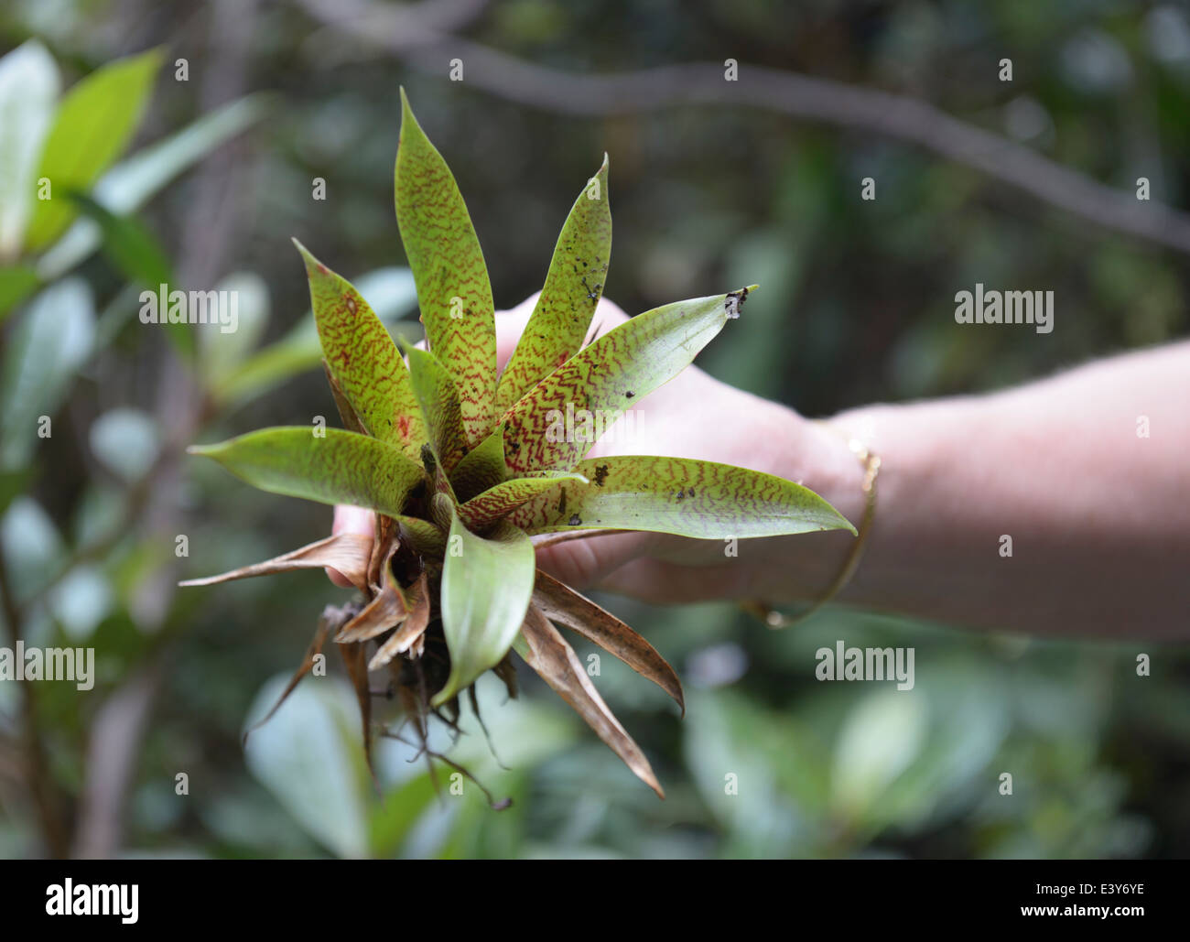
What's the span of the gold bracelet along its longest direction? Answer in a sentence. The object referred to as the gold bracelet is roughly 6.9 centimeters long.
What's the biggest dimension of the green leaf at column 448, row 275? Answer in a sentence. A ruler laid along the green leaf at column 448, row 275 would read about 9.6 centimeters.
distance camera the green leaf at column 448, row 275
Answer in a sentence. From the viewpoint of this photo, the green leaf at column 448, row 275 is 34.0 centimeters away.
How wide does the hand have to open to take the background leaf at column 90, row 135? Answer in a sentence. Edge to edge, the background leaf at column 90, row 135 spans 2.9 centimeters.
